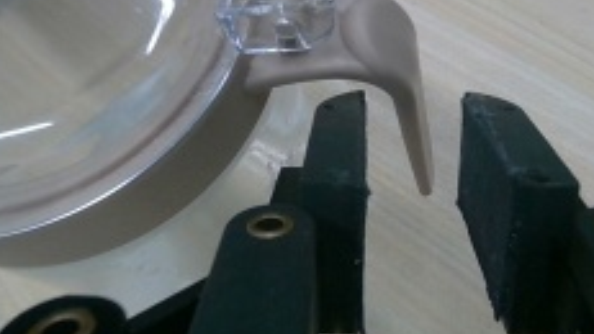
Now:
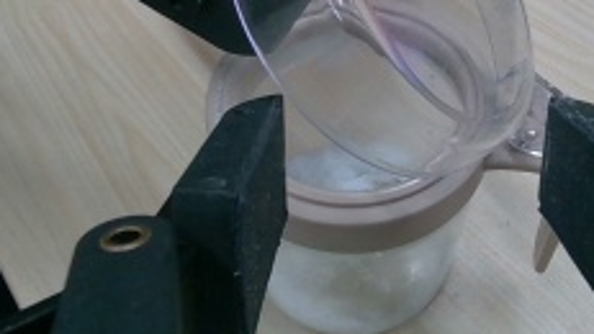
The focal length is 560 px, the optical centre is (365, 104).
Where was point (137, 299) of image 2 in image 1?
on the gripper
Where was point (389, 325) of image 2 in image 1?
hidden
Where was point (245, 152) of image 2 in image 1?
on the gripper
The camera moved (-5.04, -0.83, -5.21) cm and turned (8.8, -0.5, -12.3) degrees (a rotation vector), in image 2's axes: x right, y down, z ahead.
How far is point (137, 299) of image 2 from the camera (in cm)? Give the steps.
Same point in image 1: it moves with the camera, so can't triangulate
Estimated depth ~ 5.6 cm
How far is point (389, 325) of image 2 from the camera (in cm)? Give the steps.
Same point in image 1: hidden, so can't triangulate
Estimated depth ~ 19.5 cm
